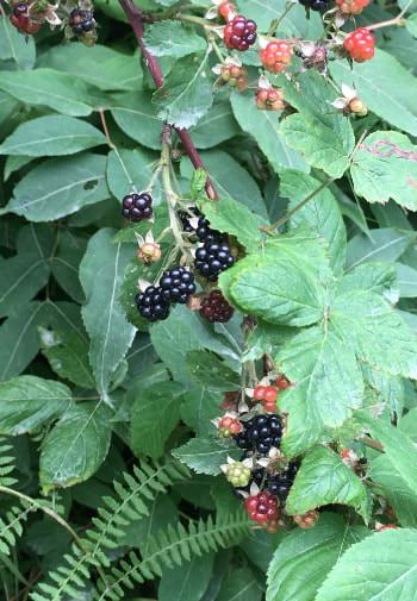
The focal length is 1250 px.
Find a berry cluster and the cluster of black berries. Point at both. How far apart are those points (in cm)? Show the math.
Berry cluster: pixel (166, 294), depth ≈ 53.5 cm
Cluster of black berries: pixel (210, 248), depth ≈ 53.2 cm
Gap across the image ≈ 2.7 cm
Depth gap = 53.5 - 53.2 = 0.3 cm
Total distance = √(gap across the image² + depth gap²) = √(2.7² + 0.3²) = 2.7 cm
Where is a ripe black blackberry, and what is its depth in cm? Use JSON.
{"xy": [261, 433], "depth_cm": 53.6}
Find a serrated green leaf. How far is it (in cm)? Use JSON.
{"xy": [105, 305], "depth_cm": 68.0}
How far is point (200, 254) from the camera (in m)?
0.53
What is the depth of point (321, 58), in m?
0.56
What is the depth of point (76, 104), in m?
0.73
